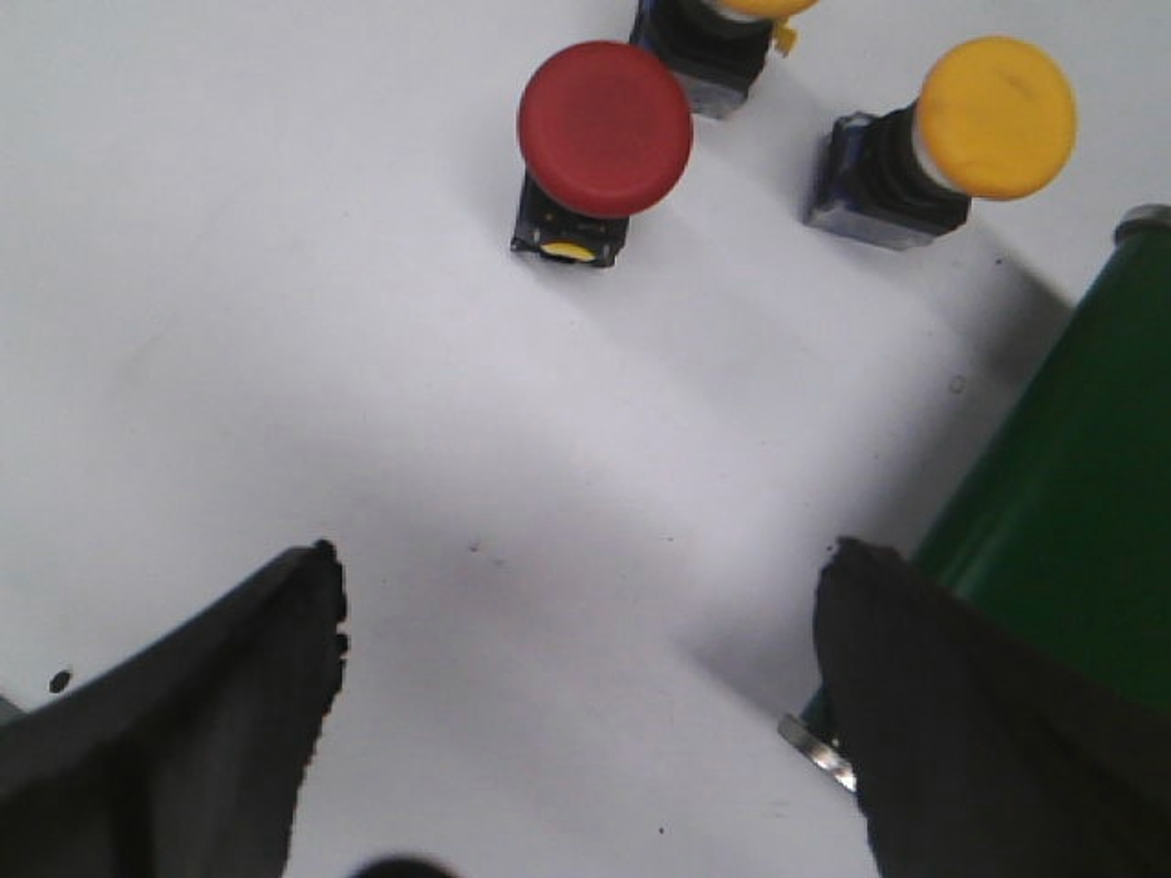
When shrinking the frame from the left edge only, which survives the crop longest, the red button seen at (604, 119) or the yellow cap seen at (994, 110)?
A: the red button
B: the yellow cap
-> B: the yellow cap
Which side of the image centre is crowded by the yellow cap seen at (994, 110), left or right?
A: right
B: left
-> A: right
